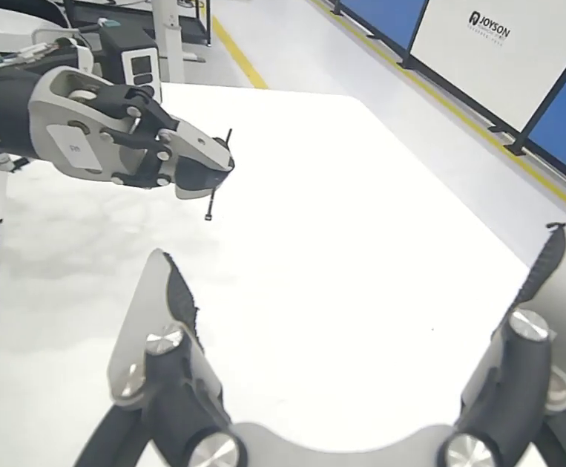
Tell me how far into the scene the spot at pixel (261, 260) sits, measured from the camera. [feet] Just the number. 1.3
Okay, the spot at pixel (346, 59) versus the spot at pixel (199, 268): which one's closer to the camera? spot at pixel (199, 268)
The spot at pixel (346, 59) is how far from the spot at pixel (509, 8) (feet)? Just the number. 4.0
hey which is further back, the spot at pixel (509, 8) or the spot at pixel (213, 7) spot at pixel (213, 7)
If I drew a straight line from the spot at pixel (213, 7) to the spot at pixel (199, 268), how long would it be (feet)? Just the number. 11.0
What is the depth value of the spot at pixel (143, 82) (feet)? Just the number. 1.1
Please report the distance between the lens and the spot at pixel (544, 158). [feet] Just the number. 6.5
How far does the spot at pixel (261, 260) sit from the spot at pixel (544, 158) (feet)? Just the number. 8.2
